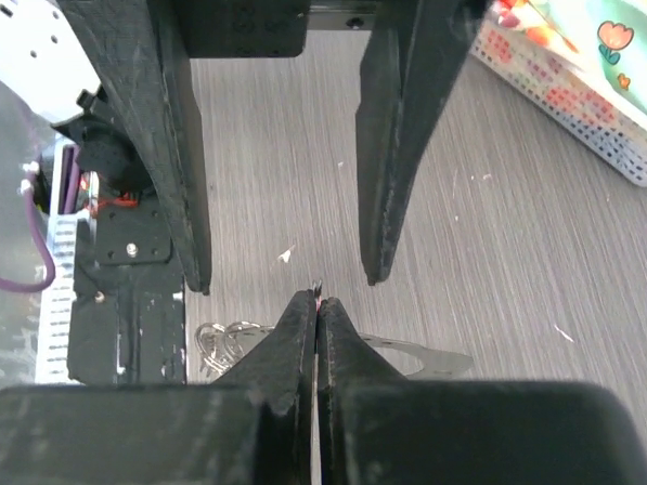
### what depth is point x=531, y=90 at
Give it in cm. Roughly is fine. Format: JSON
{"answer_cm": 55}

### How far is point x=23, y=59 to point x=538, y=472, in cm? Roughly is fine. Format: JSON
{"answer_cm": 38}

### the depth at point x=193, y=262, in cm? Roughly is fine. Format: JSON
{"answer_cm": 13}

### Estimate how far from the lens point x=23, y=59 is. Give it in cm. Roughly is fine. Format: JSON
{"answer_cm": 31}

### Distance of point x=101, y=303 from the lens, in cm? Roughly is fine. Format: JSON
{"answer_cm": 43}

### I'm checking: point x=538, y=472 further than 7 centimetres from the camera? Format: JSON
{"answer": false}

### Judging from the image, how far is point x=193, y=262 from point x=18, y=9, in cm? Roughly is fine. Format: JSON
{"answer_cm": 28}

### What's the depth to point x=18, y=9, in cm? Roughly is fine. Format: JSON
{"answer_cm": 30}

